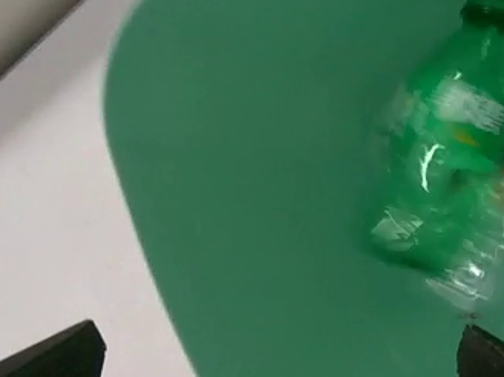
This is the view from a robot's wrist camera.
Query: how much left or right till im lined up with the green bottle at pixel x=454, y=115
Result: Approximately 8.3 cm right.
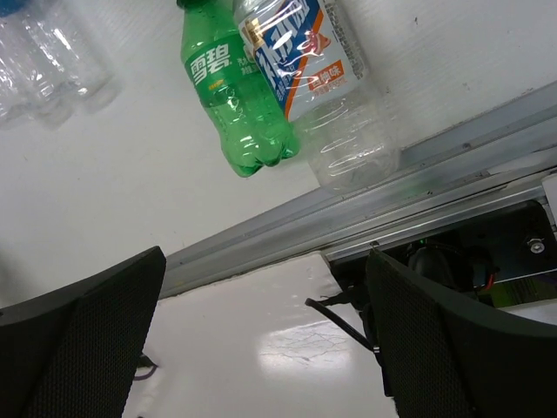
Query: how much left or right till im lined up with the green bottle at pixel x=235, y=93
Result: Approximately 2.6 cm left.
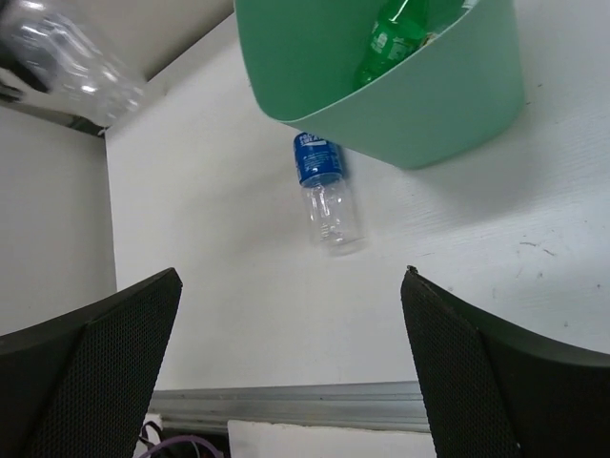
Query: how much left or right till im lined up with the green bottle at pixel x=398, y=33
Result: Approximately 11.0 cm right.
